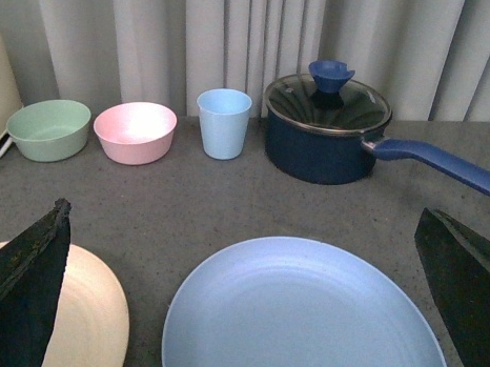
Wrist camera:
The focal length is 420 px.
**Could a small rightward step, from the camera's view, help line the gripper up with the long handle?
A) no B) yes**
B

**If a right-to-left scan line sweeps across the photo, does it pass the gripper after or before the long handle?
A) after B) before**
A

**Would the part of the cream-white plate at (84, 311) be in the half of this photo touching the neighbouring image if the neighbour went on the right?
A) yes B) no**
B

